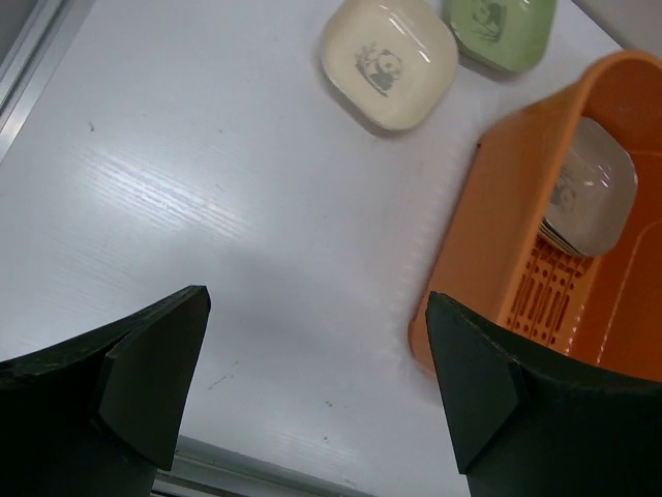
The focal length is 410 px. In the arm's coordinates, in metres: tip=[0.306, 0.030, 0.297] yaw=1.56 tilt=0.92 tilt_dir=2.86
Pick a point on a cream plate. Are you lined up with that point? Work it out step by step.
Cream plate: at (389, 52)
Going straight down, the gripper lands at: (233, 264)
Offset right in the image ≈ 0.170 m
Offset up in the image ≈ 0.244 m
Image right, in the arm's axes = (cos(yaw), sin(yaw)) = (cos(1.56), sin(1.56)) = (0.011, 1.000)
Image up, in the arm's axes = (-sin(yaw), cos(yaw)) = (-1.000, 0.011)
Move = offset right × image right + offset up × image up = 0.170 × (0.011, 1.000) + 0.244 × (-1.000, 0.011) = (-0.242, 0.173) m
Target = tip + move = (0.306, 0.030) + (-0.242, 0.173) = (0.064, 0.203) m
Distance to move = √((-0.242)² + 0.173²) = 0.297 m
Lined up (within 0.02 m)? 0.297 ≥ 0.02, so no
